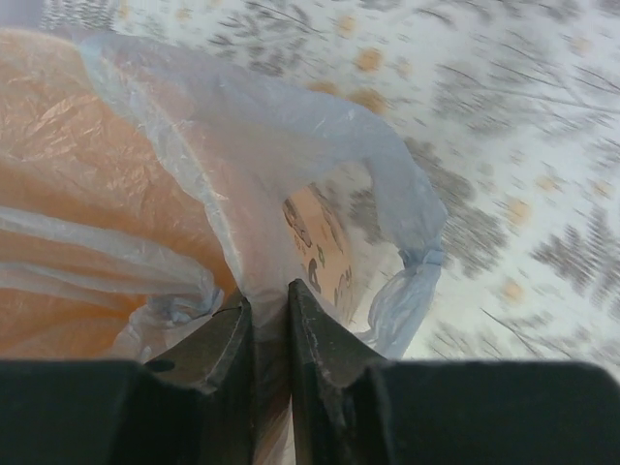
dist the spot at pixel 472,385 to the spot at pixel 312,369, in millimeters? Roughly is fine. 43 mm.
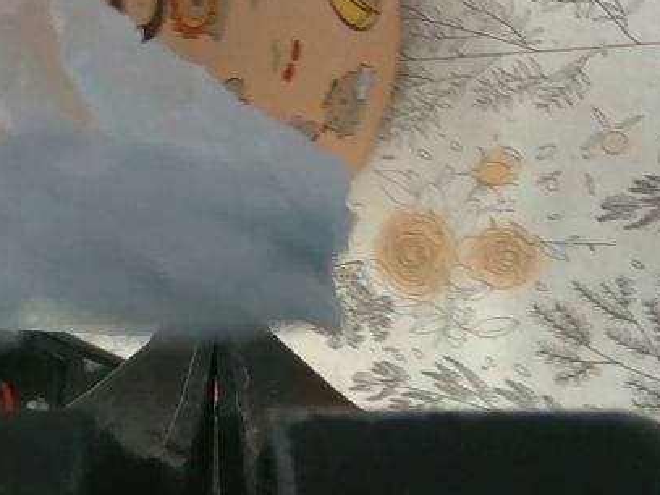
dist the spot at pixel 531,201 to the spot at pixel 54,434, in millimeters? Roughly is fine. 298 mm.
